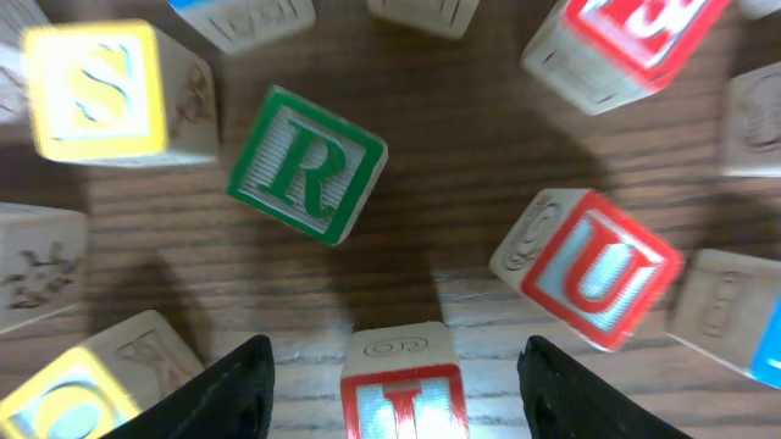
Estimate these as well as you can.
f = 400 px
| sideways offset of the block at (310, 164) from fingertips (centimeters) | 1.9 left |
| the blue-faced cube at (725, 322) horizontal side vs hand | right |
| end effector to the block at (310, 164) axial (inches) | 0.7 |
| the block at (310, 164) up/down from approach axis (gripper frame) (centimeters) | 4.3 up |
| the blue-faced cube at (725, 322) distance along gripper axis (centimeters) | 1.3 |
